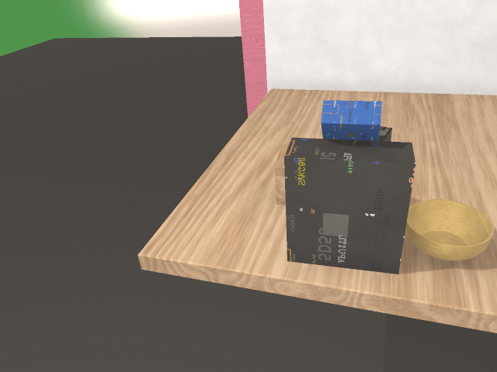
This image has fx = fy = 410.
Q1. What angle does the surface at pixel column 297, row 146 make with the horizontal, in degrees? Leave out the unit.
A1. 0

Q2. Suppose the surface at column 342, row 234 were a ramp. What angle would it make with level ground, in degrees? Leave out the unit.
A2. 90

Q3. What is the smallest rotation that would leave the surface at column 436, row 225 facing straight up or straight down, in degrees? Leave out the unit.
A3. 40

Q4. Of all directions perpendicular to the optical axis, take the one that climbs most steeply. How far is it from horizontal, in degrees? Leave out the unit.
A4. 59

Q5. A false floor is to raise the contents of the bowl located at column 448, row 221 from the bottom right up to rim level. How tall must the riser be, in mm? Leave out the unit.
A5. 37

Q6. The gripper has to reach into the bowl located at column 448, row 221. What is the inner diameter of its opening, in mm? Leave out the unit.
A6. 96

